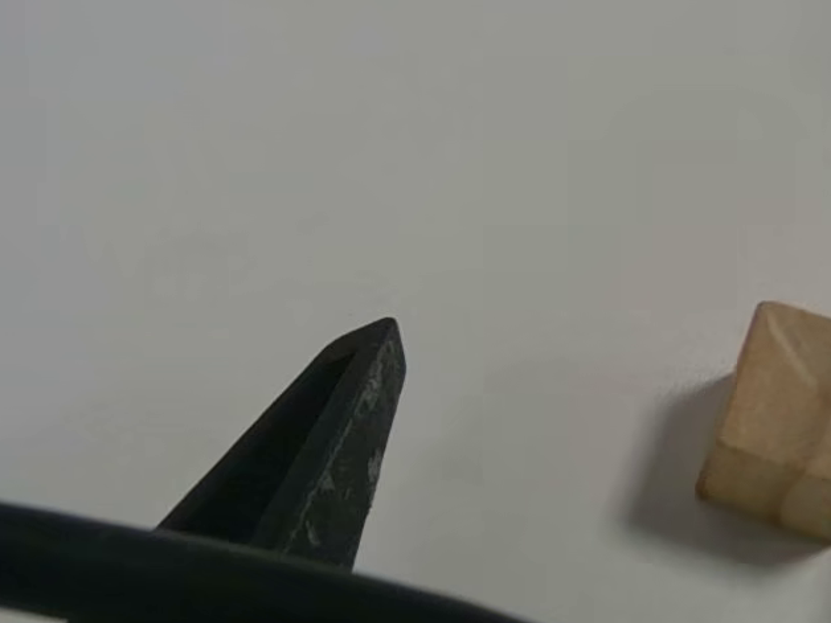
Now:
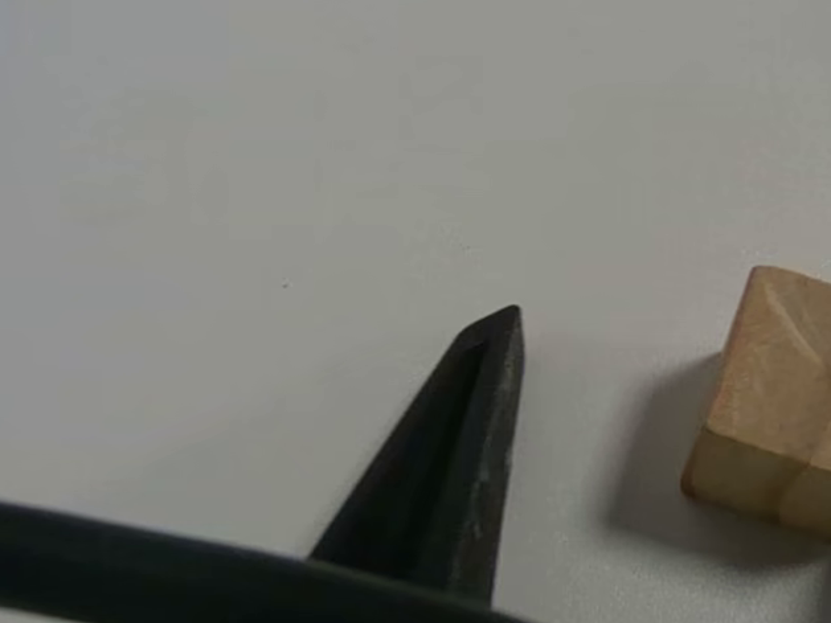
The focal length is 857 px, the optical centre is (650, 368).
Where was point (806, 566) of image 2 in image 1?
[808, 564]
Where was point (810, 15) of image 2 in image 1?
[815, 64]
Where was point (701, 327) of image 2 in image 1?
[705, 353]
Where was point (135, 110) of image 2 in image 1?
[211, 156]
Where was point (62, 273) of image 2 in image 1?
[152, 302]
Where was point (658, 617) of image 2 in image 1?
[675, 607]
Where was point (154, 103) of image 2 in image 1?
[228, 150]
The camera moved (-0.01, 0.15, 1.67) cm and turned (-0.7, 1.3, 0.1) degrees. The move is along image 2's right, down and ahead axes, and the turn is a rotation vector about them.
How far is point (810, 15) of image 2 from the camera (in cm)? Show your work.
Same point in image 1: (815, 64)
Lens distortion: small
With the camera's turn undone = (815, 64) rotated by (0.7, -1.3, -0.1) degrees = (795, 53)
Shift in y = 53 - 15 = 38 px
Pixels from centre = 53 - 368 = -315 px
Depth = (focal length * move down - pixels from centre * move ahead) / shift = (857 * 0.15 - (-315) * 1.67) / 38 = (128.55 - (-526.05)) / 38 = 654.6 / 38 = 17.2 cm
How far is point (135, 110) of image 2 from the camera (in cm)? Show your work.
Same point in image 1: (211, 156)
Lens distortion: small
With the camera's turn undone = (211, 156) rotated by (0.7, -1.3, -0.1) degrees = (184, 143)
Shift in x = 184 - 135 = 49 px
Pixels from centre = 184 - 650 = -466 px
Depth = (focal length * move right - pixels from centre * move ahead) / shift = (857 * (-0.01) - (-466) * 1.67) / 49 = (-8.57 - (-778.22)) / 49 = 769.65 / 49 = 15.7 cm
